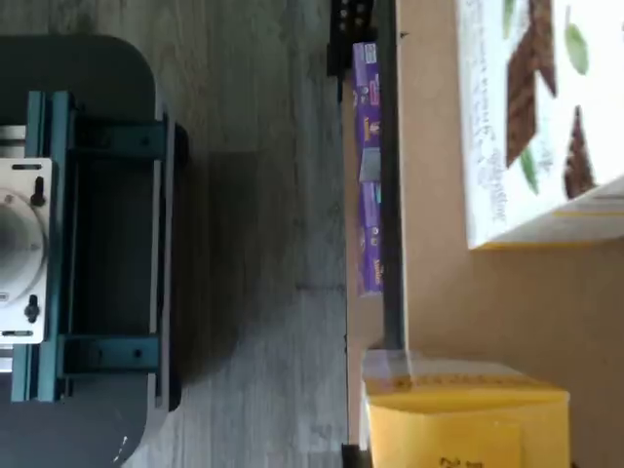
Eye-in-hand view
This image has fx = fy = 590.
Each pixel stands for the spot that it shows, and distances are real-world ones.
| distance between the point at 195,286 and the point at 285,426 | 27.4 centimetres |
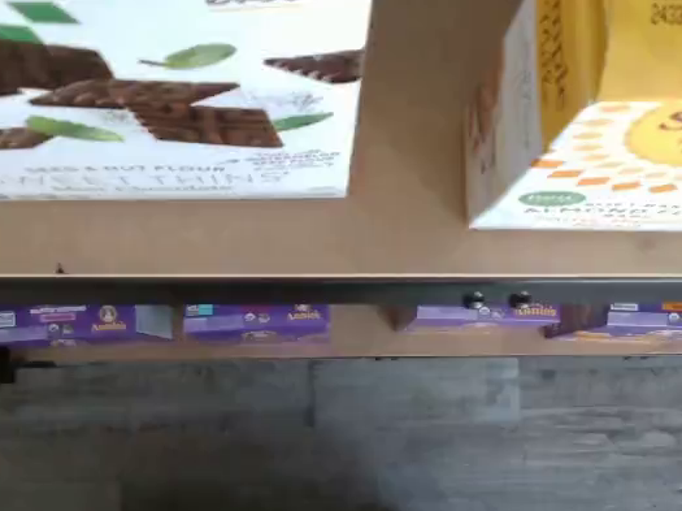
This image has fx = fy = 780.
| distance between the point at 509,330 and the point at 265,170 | 73.9 centimetres |
